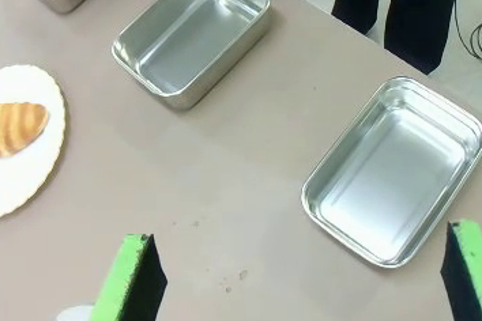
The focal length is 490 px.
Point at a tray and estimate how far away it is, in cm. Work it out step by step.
Location: (379, 192)
Edges: (344, 134), (445, 207)
Size in the image = sqrt((445 - 344)^2 + (207 - 134)^2) = 125 px
True size: about 13.6 cm
Distance = focal length * true size / size in the image = 490 * 13.6 / 125 = 53.3 cm
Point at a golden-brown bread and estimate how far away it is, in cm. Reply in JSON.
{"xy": [7, 128], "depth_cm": 56.4}
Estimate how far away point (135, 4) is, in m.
0.659
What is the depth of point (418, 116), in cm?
53.8
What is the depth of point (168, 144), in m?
0.569
